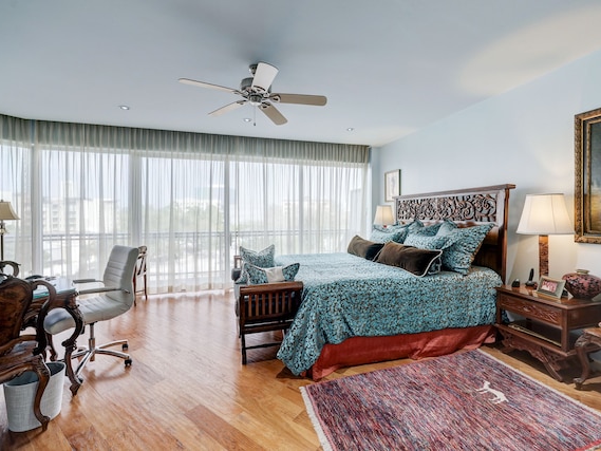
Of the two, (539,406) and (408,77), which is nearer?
(539,406)

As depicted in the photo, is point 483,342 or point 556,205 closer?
point 556,205

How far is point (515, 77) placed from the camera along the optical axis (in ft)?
9.47

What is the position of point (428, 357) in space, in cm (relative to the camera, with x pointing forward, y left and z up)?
(278, -118, -121)

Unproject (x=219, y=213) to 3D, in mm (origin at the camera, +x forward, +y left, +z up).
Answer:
(5184, 1333, 192)

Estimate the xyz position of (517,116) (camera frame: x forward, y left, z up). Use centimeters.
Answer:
(311, -226, 113)

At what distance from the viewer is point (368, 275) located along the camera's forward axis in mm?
2894

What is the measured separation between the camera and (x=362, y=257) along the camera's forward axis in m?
4.03

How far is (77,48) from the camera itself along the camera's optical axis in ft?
8.18

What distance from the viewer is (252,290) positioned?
98.6 inches

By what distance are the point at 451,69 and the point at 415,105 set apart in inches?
35.6

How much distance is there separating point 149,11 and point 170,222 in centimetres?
339

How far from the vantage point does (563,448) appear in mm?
1656

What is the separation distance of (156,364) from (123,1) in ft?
8.81

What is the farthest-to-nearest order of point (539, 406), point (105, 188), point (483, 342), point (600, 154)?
point (105, 188)
point (483, 342)
point (600, 154)
point (539, 406)

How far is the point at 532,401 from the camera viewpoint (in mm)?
2073

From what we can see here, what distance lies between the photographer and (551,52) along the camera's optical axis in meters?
2.43

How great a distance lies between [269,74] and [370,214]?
13.1 ft

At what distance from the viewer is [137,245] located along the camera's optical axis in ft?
15.9

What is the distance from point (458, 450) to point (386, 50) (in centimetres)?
275

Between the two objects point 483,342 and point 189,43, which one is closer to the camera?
point 189,43

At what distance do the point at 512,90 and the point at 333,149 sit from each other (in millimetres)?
3005

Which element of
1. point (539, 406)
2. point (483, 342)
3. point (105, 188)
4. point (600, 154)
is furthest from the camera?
point (105, 188)
